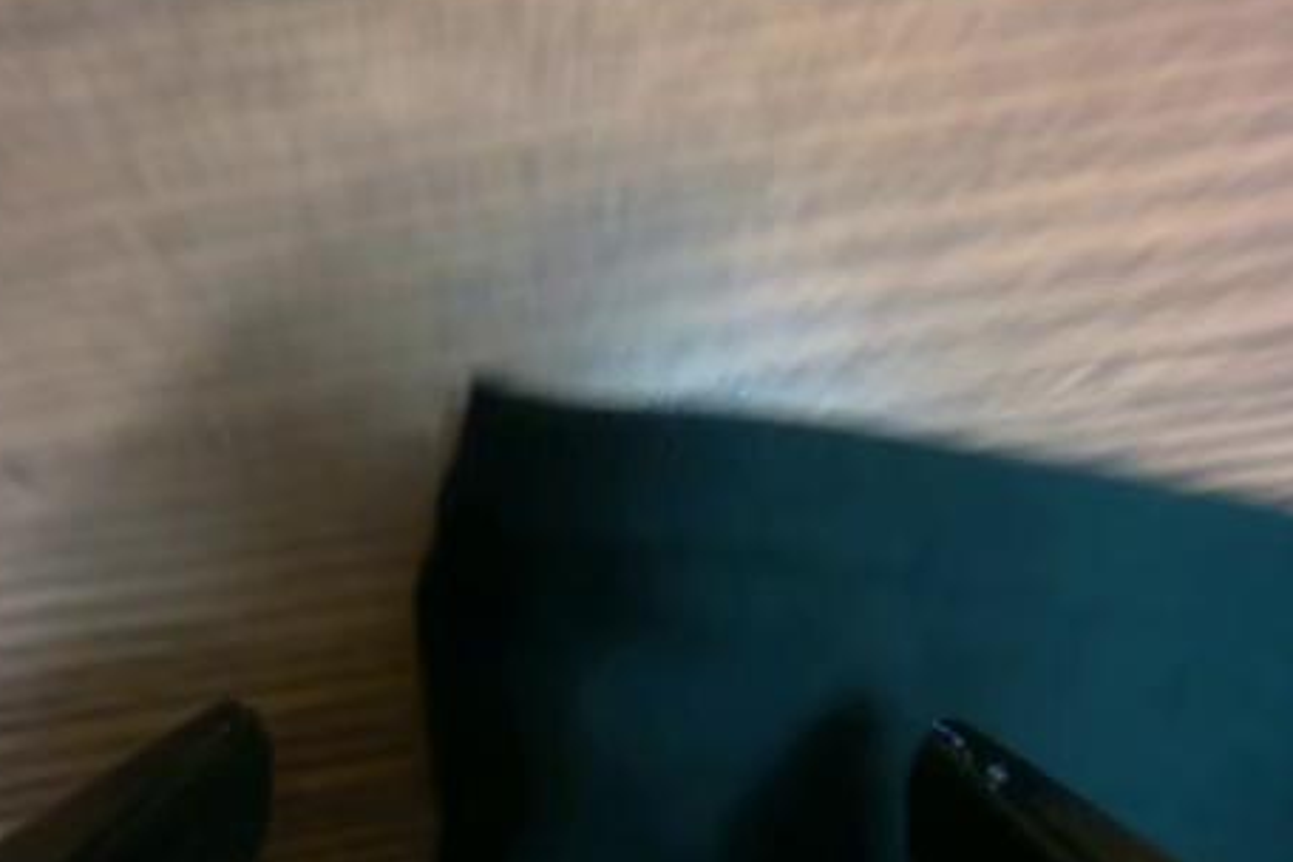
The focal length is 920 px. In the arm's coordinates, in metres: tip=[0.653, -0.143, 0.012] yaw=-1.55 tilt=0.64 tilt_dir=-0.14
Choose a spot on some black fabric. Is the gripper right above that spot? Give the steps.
Black fabric: pixel (727, 594)
Going straight down, the gripper lands at: (576, 735)
Offset right in the image ~ 0.018 m
Offset up in the image ~ 0.017 m
Image right, in the arm's axes = (cos(yaw), sin(yaw)) = (cos(-1.55), sin(-1.55)) = (0.021, -1.000)
Image up, in the arm's axes = (-sin(yaw), cos(yaw)) = (1.000, 0.021)
Move = offset right * image right + offset up * image up = 0.018 * (0.021, -1.000) + 0.017 * (1.000, 0.021) = (0.017, -0.018) m
Goal = tip + move = (0.653, -0.143) + (0.017, -0.018) = (0.670, -0.161) m
Length of the move = sqrt(0.017**2 + (-0.018)**2) = 0.025 m
Lined up (within 0.02 m)? 0.025 >= 0.02, so no
